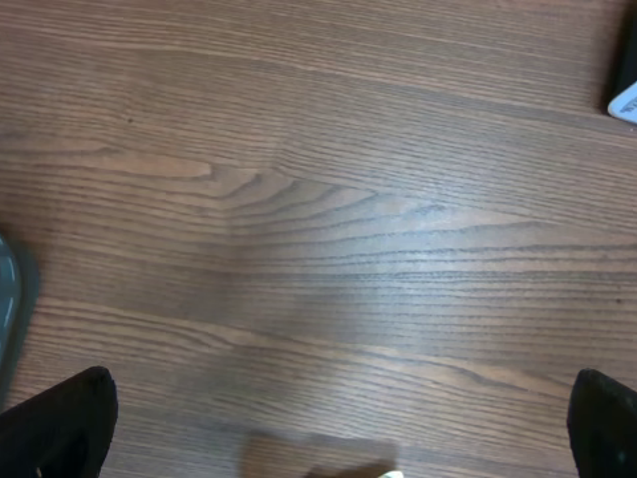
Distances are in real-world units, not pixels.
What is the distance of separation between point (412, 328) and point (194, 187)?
20.5 centimetres

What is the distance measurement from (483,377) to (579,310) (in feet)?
0.316

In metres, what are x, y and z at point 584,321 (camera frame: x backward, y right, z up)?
(-0.338, 0.216, -0.068)

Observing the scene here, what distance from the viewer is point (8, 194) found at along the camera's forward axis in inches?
13.58

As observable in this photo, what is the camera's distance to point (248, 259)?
0.342 meters

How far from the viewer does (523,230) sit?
0.343 m

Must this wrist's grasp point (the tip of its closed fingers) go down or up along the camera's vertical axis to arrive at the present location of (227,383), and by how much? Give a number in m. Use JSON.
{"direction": "down", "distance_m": 0.077}

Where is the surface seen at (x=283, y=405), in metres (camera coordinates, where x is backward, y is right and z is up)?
(-0.335, -0.027, -0.129)

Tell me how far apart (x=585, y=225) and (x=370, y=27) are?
0.241 meters

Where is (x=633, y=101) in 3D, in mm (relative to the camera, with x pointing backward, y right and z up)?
(-319, 244, 106)

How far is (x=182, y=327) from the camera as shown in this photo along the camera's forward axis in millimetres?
339

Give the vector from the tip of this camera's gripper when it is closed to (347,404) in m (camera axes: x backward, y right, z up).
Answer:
(-0.240, 0.019, -0.095)

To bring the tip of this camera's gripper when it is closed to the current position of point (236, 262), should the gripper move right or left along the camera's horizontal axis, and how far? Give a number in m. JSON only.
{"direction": "left", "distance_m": 0.067}

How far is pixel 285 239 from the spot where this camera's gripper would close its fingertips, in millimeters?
251

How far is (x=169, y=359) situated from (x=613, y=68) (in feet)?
1.431

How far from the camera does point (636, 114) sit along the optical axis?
13.16 inches

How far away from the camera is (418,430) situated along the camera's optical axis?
1.094 feet

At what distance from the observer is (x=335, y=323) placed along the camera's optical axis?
339 millimetres

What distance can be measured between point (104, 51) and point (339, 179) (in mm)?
215

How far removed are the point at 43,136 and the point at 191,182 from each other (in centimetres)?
12.3

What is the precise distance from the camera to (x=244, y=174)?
346 millimetres

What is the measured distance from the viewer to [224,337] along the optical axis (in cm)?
33.8
